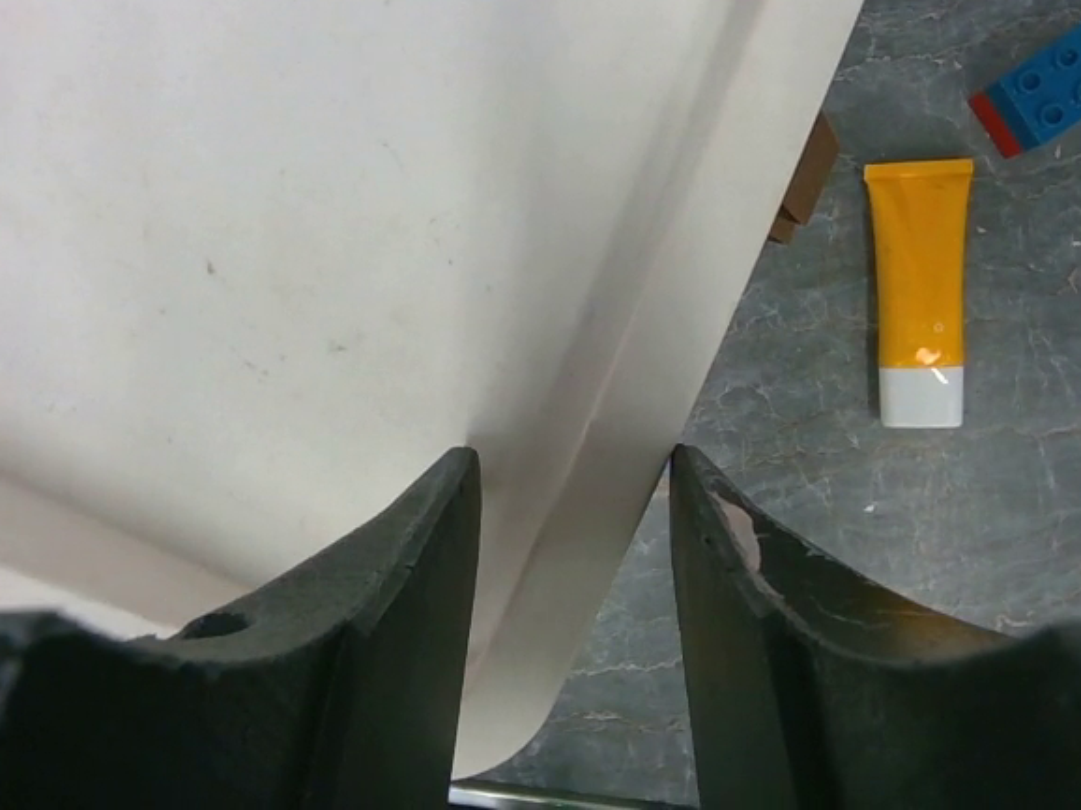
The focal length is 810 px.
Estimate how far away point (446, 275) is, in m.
0.147
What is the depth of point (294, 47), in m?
0.144
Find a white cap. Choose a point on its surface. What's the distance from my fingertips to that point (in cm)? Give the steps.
Where the fingertips would meet: pixel (572, 465), depth ≈ 14.9 cm
White cap: pixel (919, 390), depth ≈ 35.3 cm
Ahead = object depth − fingertip depth = 35.3 − 14.9 = 20.4 cm
Right of the fingertips ≈ 14.9 cm
Down from the fingertips ≈ -0.7 cm
Total distance = √(ahead² + right² + down²) = √(20.4² + 14.9² + (-0.7)²) = 25.3 cm
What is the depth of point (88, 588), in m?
0.143
